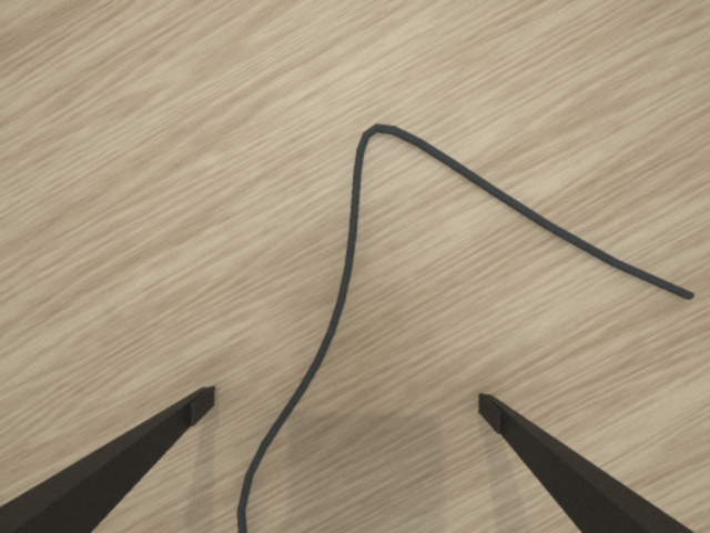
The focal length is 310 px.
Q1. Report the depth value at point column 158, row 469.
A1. 12.7 centimetres.

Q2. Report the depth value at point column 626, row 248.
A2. 12.3 centimetres.

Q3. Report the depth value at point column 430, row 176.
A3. 12.3 centimetres.

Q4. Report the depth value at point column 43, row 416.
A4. 12.7 centimetres.

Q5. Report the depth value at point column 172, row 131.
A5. 12.4 centimetres.

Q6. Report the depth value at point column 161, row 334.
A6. 12.6 centimetres.

